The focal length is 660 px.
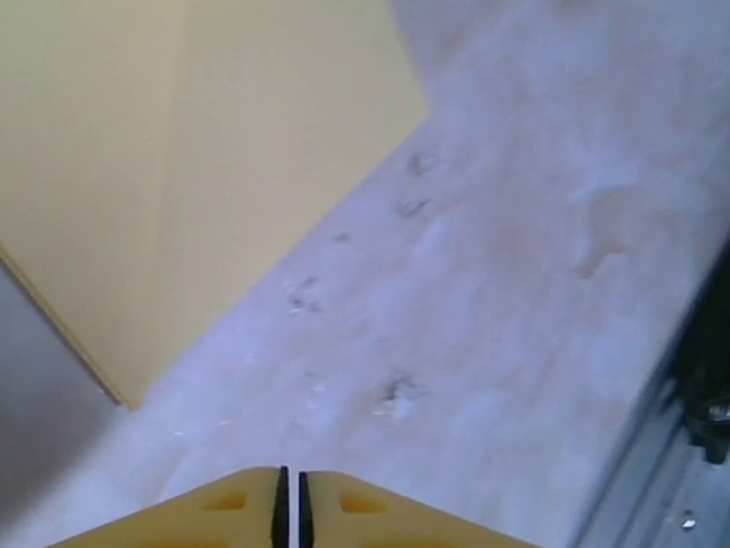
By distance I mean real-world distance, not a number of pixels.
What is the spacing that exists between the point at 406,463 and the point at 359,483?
0.086m

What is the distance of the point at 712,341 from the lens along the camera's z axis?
29.5 cm

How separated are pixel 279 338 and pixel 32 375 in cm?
5.0

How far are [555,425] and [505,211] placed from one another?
0.254ft

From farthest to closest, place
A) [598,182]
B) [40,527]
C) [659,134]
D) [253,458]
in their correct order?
[659,134] > [598,182] > [253,458] > [40,527]

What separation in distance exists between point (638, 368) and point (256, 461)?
18.1cm

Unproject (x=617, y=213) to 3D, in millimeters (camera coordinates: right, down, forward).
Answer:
(87, -21, 239)

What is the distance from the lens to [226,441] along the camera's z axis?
5.01 inches

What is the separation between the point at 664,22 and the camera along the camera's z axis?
0.252 metres

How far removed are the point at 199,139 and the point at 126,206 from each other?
0.062 feet

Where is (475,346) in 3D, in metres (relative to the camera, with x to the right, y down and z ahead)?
(0.030, 0.020, 0.185)

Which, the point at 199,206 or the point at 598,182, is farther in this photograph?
the point at 598,182

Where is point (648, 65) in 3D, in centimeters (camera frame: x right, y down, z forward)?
(10.1, -7.5, 24.6)

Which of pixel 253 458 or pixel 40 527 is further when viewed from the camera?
pixel 253 458

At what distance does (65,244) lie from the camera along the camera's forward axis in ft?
0.330

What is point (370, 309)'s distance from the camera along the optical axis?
0.502 ft

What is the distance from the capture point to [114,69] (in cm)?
10.3

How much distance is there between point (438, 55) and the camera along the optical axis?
0.162 m

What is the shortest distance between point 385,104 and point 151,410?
0.275 feet

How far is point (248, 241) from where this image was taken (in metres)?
0.126

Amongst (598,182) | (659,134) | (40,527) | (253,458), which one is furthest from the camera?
(659,134)

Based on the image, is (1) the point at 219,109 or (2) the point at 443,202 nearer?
(1) the point at 219,109

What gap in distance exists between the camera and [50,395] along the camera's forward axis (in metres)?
0.101
